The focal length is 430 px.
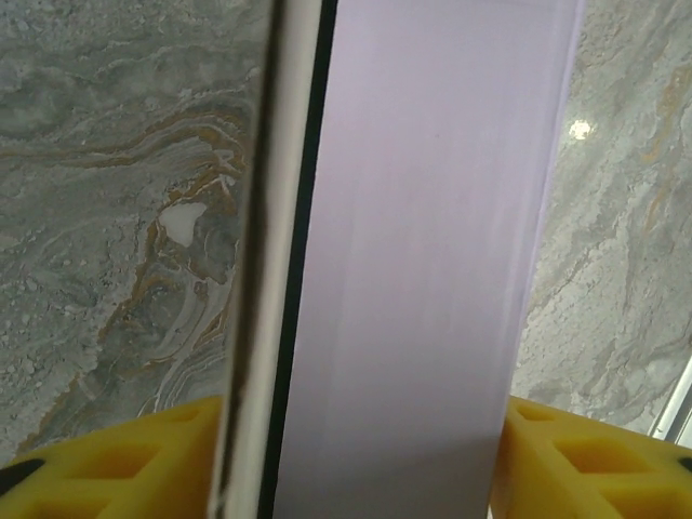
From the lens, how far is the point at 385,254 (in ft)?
0.215

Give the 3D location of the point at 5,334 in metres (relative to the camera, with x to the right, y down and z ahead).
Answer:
(-0.157, 0.034, 0.190)

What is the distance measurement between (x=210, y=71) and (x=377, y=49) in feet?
0.508

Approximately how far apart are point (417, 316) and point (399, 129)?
29 mm

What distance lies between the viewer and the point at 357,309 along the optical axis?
2.61 inches

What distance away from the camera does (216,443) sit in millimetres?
82

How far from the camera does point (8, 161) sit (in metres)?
0.182

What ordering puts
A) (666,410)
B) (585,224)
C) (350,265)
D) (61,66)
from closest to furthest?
(350,265) < (61,66) < (585,224) < (666,410)

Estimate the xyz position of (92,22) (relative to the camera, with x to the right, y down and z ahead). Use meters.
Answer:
(-0.112, -0.103, 0.181)

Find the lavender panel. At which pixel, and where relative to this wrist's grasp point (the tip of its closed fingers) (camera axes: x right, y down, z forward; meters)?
[422,271], offset (0.010, -0.033, -0.026)

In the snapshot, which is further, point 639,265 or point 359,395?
point 639,265

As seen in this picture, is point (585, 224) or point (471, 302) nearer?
point (471, 302)

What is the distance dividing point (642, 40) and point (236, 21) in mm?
208

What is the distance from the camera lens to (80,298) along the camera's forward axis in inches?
7.61

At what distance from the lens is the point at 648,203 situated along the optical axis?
233 mm

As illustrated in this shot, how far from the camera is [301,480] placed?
69 mm

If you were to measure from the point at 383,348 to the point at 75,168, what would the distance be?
183 millimetres

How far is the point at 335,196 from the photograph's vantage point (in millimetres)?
64
